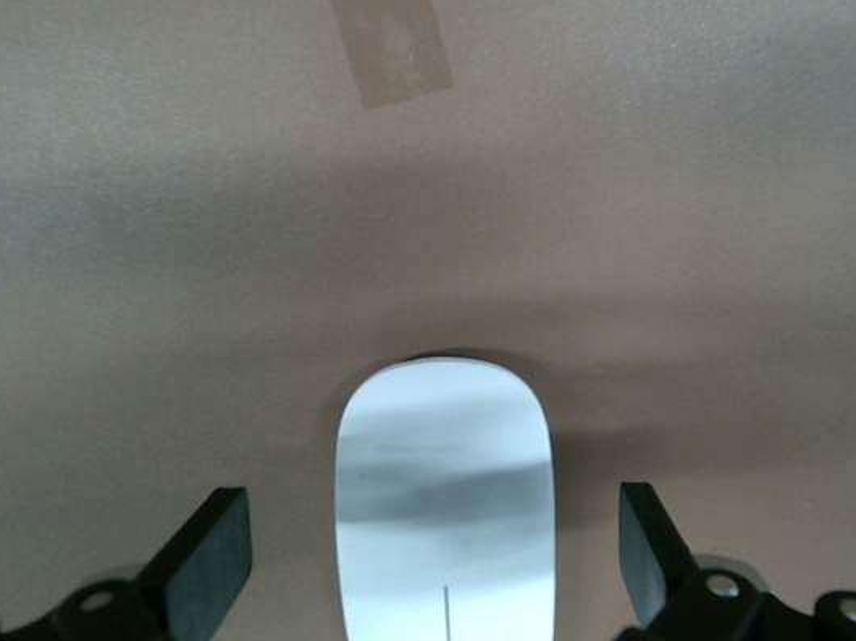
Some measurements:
Distance between end-effector fingertips and the mouse near (443, 504)? Answer: The fingertips are 0.2 inches from the mouse near (443, 504).
